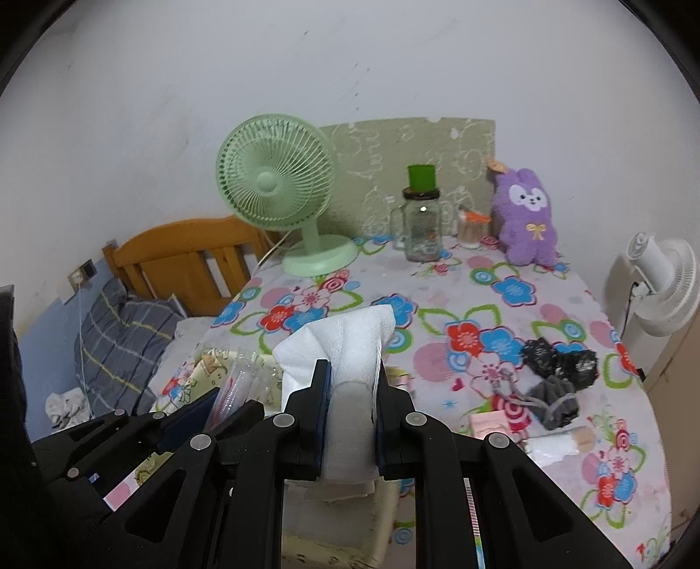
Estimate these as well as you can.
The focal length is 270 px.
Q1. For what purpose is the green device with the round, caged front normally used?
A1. It is normally used to circulate air and cool people in a room.

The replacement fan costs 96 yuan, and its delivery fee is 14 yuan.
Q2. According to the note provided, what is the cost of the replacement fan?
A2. The replacement fan costs 96 yuan.

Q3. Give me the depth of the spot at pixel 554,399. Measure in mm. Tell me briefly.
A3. Looks like 201mm.

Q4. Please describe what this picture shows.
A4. A robotic gripper holds a white cloth or tissue over a table with a floral covering, on which a green fan, a glass jar, a purple plush toy and several small items rest, with a bed to the left and a white fan to the right.

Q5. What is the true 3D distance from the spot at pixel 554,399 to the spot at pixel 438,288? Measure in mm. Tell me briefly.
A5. Somewhere around 277mm.

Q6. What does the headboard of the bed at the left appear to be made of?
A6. Wood

